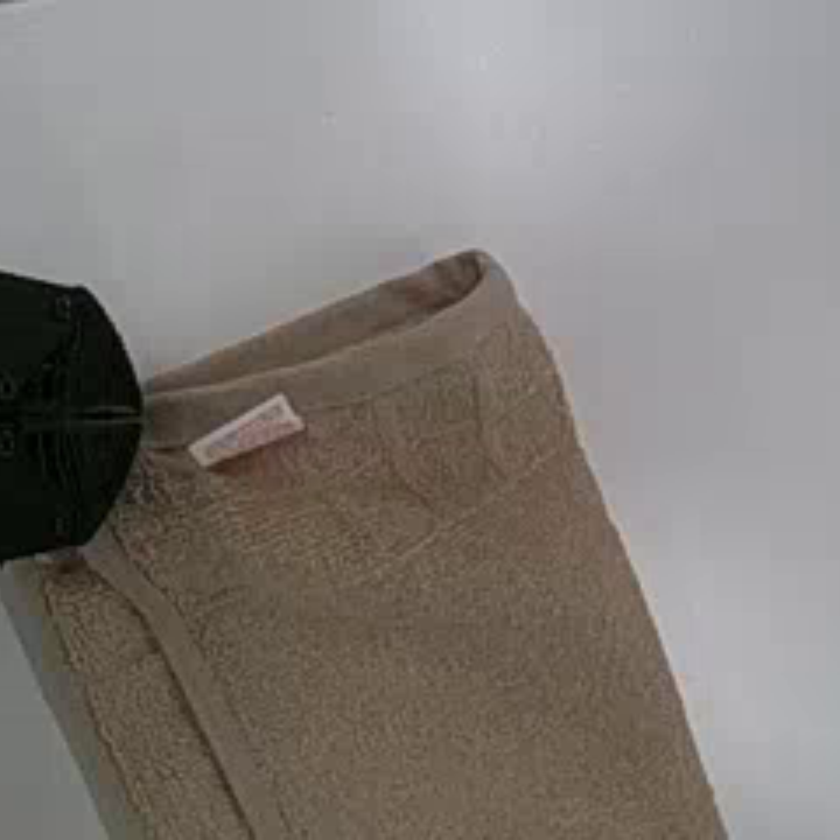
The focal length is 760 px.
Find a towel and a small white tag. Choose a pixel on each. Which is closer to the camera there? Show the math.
Towel: pixel (404, 593), depth: about 23.2 cm
Small white tag: pixel (246, 432), depth: about 20.0 cm
Compare the depths: 20.0 < 23.2
Closer: small white tag
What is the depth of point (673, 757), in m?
0.259
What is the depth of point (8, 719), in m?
0.189
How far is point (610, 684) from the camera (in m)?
0.255
